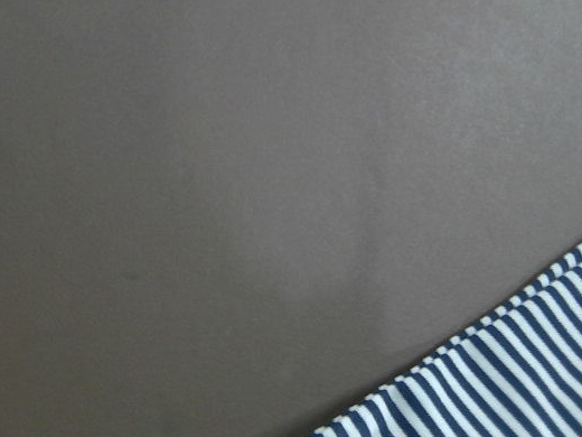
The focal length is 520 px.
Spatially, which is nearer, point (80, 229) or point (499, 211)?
point (80, 229)

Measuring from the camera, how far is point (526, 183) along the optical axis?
0.178m

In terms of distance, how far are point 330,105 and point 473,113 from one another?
49 mm

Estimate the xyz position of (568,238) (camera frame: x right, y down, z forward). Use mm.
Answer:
(95, 7, 180)

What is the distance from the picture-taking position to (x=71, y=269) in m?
0.148

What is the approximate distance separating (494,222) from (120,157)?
121 mm

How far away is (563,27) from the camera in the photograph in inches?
7.29

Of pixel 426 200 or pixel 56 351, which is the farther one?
pixel 426 200

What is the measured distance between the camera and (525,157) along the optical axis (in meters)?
0.179

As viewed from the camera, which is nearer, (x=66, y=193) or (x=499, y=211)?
(x=66, y=193)

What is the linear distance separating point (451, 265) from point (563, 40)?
0.291 feet

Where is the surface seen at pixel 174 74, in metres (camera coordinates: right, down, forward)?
(-0.035, -0.043, 0.158)

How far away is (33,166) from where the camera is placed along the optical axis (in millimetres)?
148

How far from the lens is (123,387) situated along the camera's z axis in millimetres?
148

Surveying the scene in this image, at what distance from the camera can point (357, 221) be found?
0.543 feet

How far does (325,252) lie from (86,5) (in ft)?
0.335

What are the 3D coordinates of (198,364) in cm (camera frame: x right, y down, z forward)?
(-2.7, 4.3, 15.3)

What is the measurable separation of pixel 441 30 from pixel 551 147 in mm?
55

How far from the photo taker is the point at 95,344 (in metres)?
0.147

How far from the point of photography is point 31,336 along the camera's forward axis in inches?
5.68

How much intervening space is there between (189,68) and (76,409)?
10.5cm
